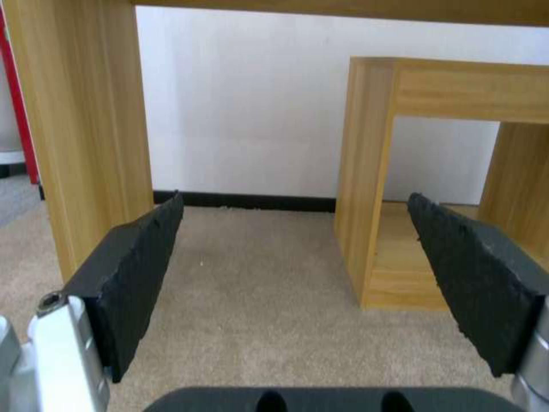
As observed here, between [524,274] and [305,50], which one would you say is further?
[305,50]

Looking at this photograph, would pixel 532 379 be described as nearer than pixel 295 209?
Yes

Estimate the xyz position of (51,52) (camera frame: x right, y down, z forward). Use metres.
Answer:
(-0.384, -0.196, 0.466)

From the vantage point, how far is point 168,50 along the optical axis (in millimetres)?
1016

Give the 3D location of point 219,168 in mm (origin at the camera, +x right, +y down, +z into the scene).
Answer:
(-231, -115, 1137)

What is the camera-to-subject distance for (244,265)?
0.869 metres

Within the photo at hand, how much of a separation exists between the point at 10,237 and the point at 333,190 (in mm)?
1181

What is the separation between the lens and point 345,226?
2.994 ft

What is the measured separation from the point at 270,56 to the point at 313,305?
27.17 inches

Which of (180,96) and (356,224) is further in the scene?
(180,96)

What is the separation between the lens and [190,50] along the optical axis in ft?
3.337

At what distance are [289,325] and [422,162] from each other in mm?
815

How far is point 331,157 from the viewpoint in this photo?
3.701ft

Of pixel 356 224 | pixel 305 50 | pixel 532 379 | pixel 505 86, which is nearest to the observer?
pixel 532 379

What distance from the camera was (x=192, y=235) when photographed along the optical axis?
3.264 ft

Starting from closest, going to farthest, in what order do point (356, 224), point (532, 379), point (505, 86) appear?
1. point (532, 379)
2. point (505, 86)
3. point (356, 224)

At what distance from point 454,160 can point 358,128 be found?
0.602 meters

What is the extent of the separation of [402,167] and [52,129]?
3.719 ft

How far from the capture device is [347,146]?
913 mm

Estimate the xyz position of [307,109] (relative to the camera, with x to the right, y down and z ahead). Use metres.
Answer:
(0.127, -0.281, 1.078)

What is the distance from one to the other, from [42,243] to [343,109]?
112.5 cm

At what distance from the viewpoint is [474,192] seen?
1.174 m

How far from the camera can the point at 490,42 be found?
1.016m
